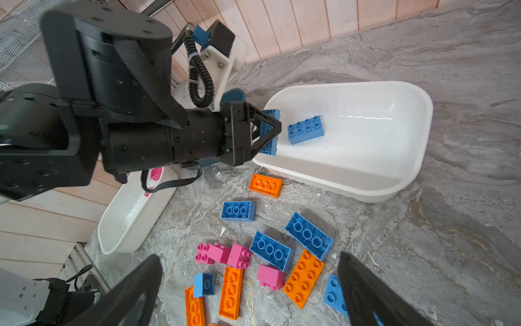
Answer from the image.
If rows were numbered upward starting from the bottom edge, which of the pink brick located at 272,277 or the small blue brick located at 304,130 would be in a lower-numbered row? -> the pink brick
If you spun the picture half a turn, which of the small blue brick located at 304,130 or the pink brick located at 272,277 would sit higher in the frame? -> the pink brick
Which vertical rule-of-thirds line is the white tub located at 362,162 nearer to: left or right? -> right
